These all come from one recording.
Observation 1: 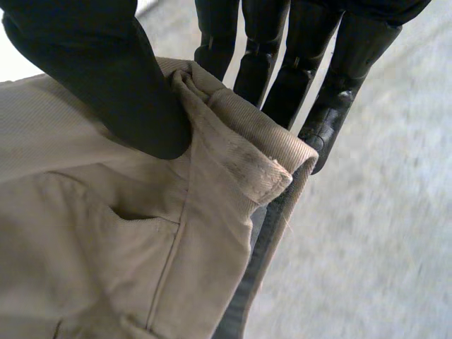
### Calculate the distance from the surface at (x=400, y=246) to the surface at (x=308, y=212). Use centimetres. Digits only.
17.7

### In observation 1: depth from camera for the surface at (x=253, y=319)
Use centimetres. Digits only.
54.5

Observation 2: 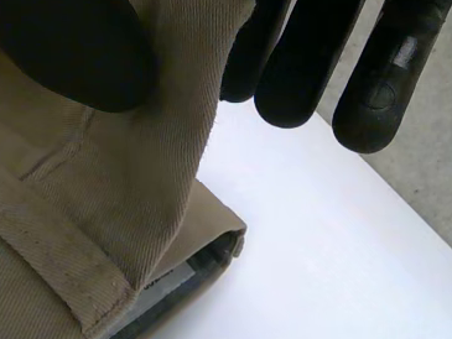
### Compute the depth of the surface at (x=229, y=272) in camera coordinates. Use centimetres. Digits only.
25.9

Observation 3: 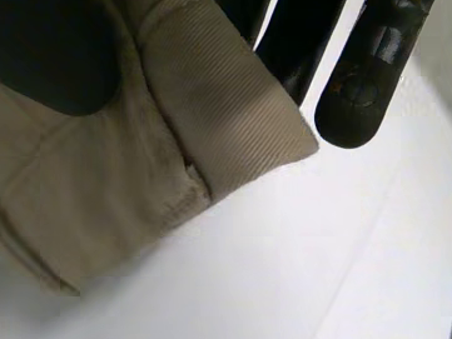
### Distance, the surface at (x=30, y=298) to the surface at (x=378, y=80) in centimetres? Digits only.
15.8

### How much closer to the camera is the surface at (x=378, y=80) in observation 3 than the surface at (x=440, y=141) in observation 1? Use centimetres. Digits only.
42.7

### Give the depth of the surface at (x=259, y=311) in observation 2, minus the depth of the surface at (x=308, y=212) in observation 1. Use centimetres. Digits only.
-31.8

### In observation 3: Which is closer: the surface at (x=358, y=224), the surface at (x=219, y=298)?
surface at (x=219, y=298)

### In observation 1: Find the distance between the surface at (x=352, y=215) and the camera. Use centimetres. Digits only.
54.9

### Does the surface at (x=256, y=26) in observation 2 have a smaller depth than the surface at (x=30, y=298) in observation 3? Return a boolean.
True

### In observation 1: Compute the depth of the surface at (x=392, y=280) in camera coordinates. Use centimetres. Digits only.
50.7

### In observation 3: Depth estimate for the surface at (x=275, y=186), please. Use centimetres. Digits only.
34.2

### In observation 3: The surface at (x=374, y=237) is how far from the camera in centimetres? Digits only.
41.6

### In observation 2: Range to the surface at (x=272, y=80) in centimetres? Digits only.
12.9

